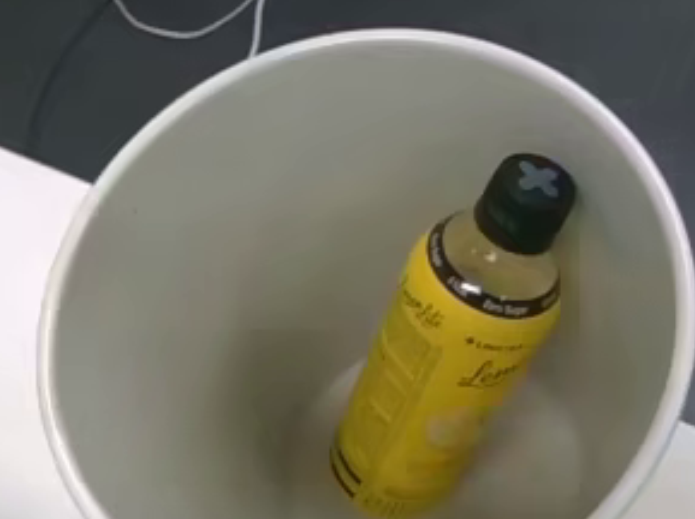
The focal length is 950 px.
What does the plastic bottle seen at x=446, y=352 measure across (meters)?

0.059

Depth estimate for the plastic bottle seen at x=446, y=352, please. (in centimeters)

36.4

